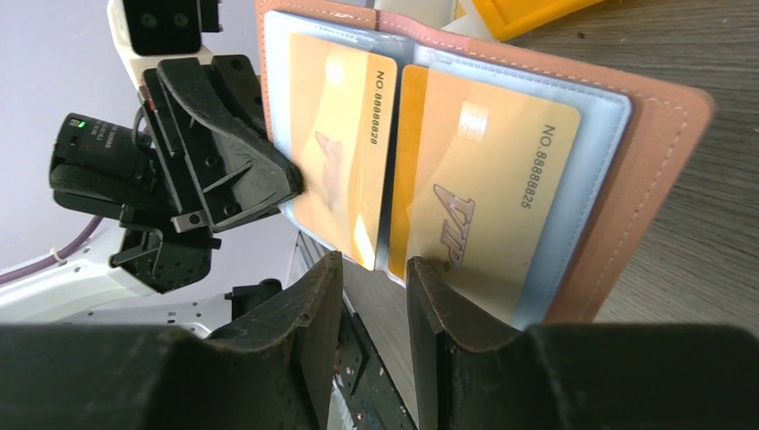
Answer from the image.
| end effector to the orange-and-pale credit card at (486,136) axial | 5 millimeters |
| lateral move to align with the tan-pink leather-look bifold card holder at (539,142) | 44 millimeters right |
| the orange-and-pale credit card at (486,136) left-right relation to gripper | Right |
